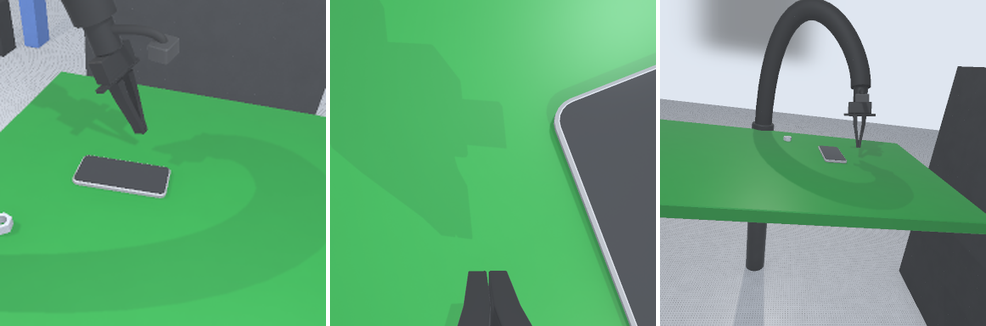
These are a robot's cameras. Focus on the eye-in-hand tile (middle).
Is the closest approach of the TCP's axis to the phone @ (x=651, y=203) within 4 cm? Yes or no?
no

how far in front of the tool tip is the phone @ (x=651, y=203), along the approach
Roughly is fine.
3 cm

